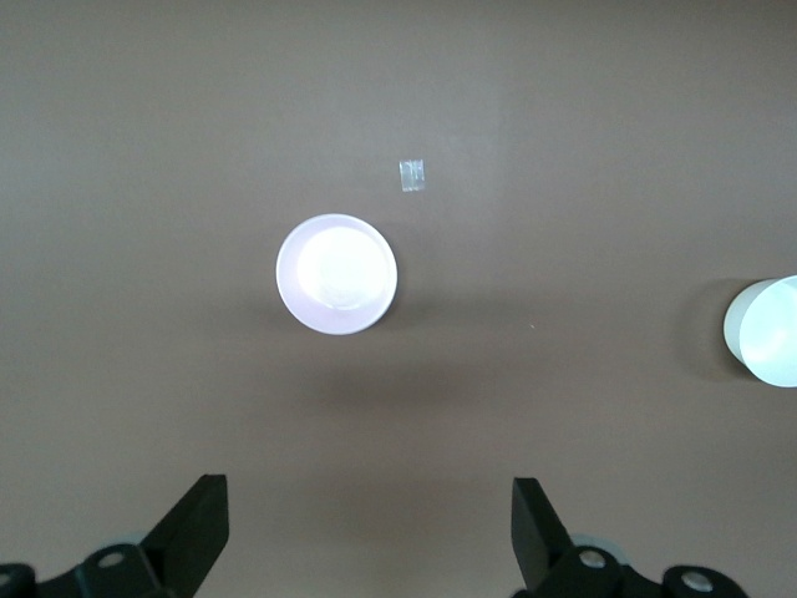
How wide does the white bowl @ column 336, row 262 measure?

12.2 cm

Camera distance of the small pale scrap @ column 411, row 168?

50.2 cm

